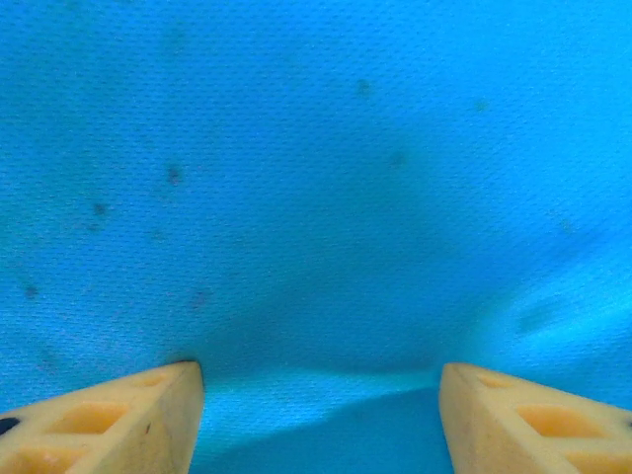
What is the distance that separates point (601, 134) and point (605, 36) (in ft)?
0.06

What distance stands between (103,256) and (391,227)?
2.47 inches

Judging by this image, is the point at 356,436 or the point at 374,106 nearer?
the point at 374,106

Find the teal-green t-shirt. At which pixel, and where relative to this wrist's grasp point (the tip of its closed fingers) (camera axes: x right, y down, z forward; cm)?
(316,197), offset (-0.1, -3.8, -1.3)

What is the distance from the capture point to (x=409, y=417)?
97 mm

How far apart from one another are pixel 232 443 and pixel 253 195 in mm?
64

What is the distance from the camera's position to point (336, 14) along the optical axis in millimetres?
71

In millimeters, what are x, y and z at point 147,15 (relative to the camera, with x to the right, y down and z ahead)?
(-31, -41, 71)

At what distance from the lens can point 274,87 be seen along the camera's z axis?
0.07 m

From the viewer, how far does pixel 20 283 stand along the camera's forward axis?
85 mm

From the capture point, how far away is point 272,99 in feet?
0.25

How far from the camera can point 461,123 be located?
7.8cm

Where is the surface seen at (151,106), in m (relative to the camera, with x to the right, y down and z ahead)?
(-0.032, -0.026, 0.076)

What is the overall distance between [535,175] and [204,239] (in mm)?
72

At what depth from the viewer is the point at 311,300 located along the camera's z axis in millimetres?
88

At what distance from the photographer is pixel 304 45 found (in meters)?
0.07
